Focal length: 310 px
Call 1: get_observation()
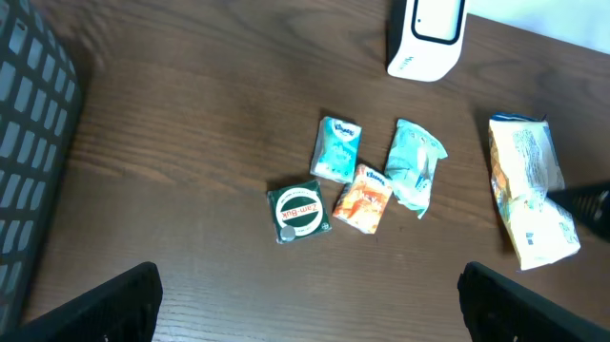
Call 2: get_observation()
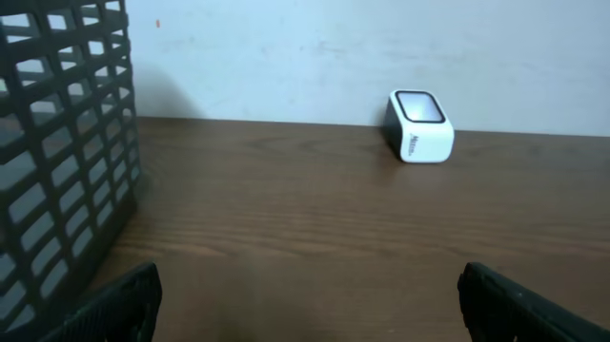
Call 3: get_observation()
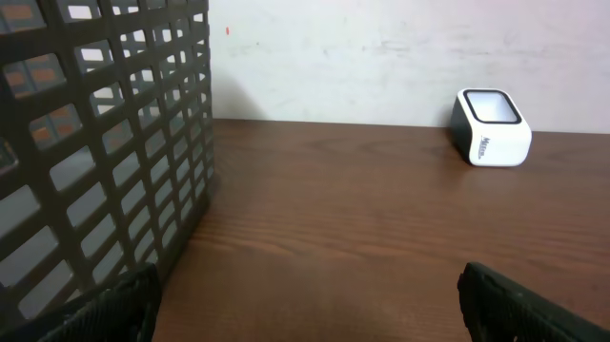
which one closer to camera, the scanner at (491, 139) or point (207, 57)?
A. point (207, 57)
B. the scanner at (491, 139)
A
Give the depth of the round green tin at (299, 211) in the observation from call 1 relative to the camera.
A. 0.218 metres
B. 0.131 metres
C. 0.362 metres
C
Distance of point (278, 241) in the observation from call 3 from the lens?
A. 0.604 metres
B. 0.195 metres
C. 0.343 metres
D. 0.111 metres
C
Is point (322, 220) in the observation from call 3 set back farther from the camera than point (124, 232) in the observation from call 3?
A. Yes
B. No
A
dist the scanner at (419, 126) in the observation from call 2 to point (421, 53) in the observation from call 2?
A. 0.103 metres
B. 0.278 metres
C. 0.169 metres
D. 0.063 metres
C
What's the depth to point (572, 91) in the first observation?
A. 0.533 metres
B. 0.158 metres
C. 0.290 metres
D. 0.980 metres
A
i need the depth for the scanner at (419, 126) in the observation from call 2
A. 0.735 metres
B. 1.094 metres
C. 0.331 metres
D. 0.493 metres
D
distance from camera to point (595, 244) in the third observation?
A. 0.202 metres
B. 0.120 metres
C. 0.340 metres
C
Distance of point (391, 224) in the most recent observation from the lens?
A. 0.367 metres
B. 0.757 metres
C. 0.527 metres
A
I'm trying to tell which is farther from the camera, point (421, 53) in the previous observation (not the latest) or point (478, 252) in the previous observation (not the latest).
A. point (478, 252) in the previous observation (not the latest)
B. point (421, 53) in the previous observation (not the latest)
B
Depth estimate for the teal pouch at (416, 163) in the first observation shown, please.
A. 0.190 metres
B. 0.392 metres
B
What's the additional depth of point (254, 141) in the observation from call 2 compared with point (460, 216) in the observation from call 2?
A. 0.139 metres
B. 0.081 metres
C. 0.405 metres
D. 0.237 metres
A
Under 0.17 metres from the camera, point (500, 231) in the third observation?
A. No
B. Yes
A
